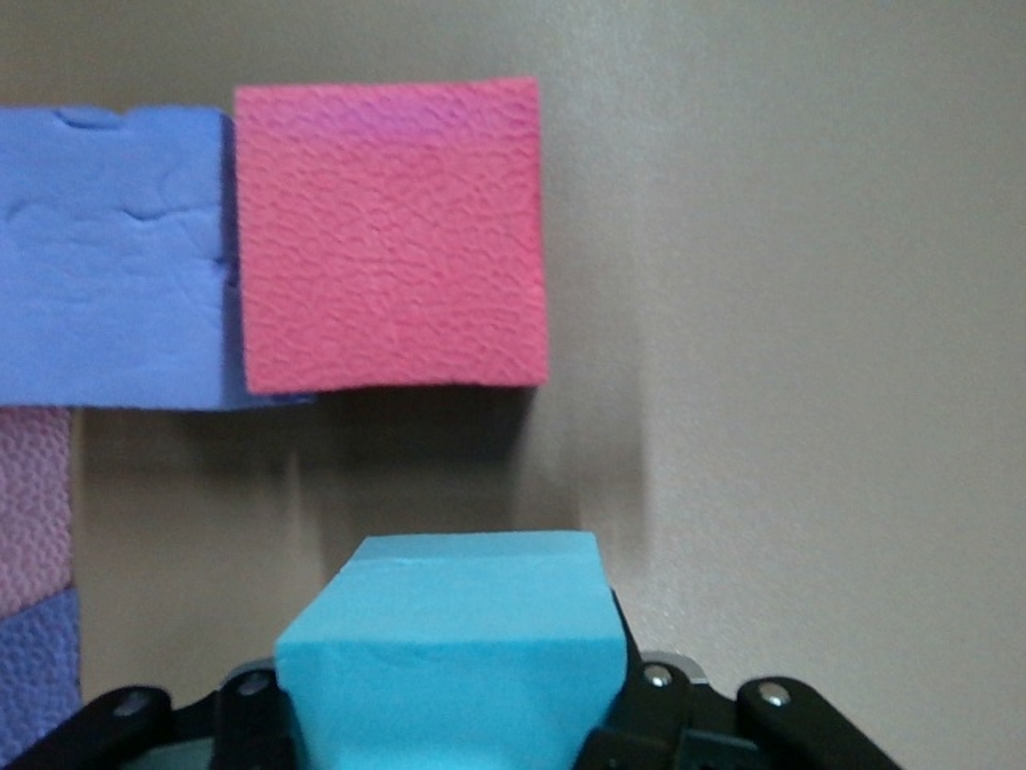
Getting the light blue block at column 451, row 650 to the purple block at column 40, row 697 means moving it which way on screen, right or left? Left.
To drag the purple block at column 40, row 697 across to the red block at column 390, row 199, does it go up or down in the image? Up.
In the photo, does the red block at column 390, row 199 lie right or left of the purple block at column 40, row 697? Right.
